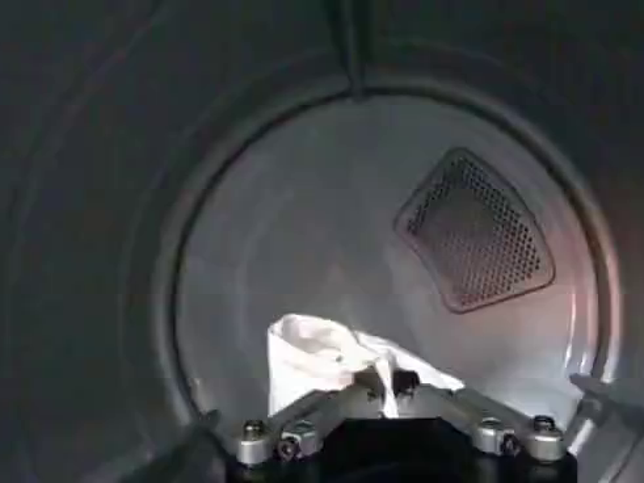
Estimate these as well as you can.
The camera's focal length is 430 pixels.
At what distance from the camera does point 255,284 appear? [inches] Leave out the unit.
26.2
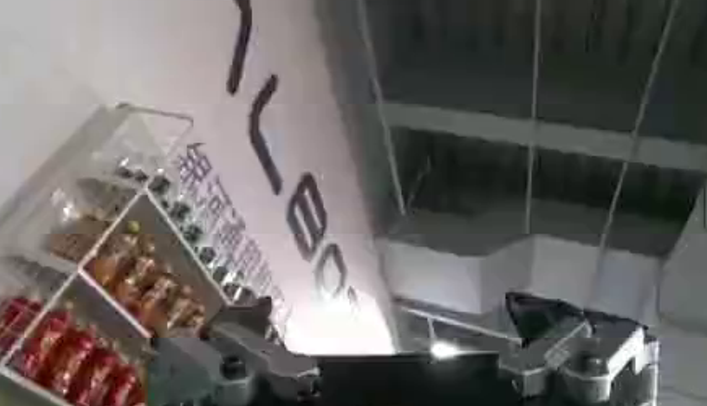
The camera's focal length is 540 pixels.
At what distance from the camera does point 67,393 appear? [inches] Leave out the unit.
39.9
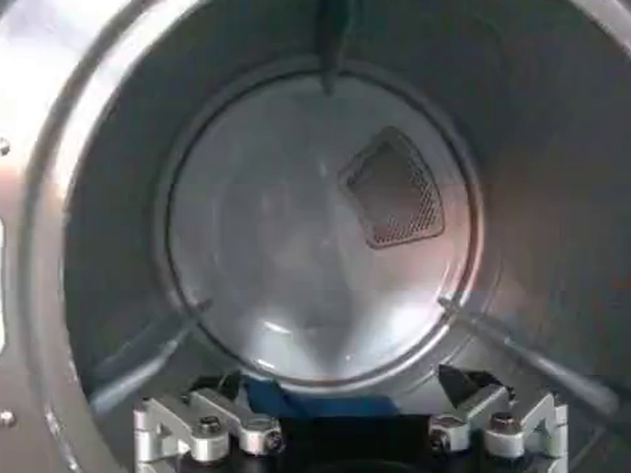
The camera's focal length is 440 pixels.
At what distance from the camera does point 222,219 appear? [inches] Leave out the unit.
34.8
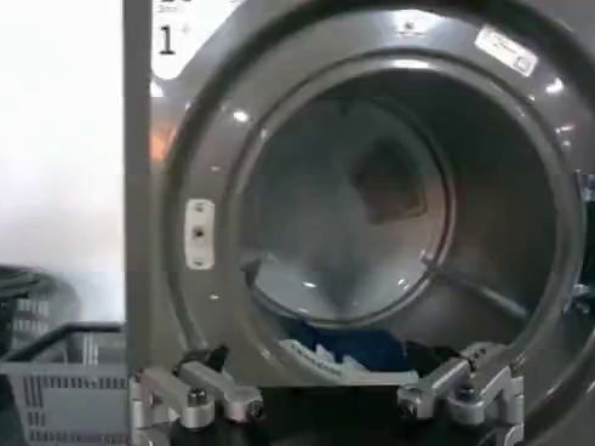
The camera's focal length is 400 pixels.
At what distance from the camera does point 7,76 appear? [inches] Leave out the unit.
16.8
